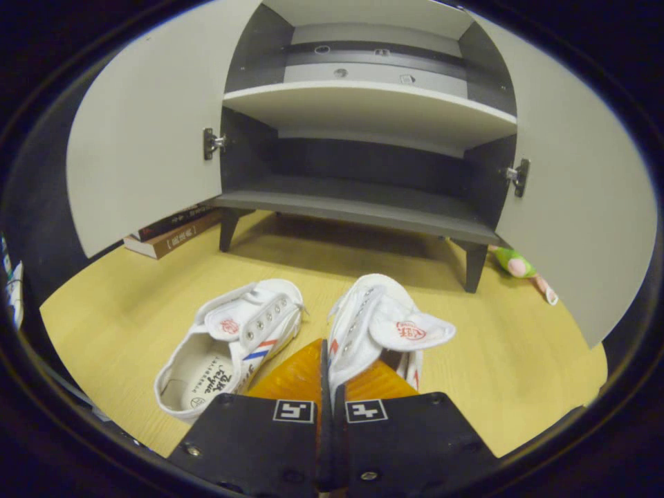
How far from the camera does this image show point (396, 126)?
362mm

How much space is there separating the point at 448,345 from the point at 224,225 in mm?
415

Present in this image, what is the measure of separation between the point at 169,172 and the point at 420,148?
496 millimetres

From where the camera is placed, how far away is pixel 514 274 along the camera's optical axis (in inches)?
13.48

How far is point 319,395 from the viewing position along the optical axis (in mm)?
79

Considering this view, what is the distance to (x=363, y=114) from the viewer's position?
32.1 centimetres

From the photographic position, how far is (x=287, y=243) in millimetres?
433

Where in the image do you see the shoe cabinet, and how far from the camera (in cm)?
(361, 207), 29.7 cm

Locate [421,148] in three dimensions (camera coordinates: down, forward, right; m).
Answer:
(-0.266, 0.434, 0.209)

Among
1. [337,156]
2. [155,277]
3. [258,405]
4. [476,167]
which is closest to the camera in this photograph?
[258,405]

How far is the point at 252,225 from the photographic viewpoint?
1.664 feet

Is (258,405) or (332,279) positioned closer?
(258,405)

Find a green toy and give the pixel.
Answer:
[517, 266]

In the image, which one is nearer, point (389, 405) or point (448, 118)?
point (389, 405)

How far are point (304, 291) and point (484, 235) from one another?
0.897ft

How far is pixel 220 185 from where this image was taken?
12.66 inches

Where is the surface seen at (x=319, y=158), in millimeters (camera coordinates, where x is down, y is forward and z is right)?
(-254, 501, -29)

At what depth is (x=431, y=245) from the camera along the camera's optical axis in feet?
1.548

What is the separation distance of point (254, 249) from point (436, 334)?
0.363 m
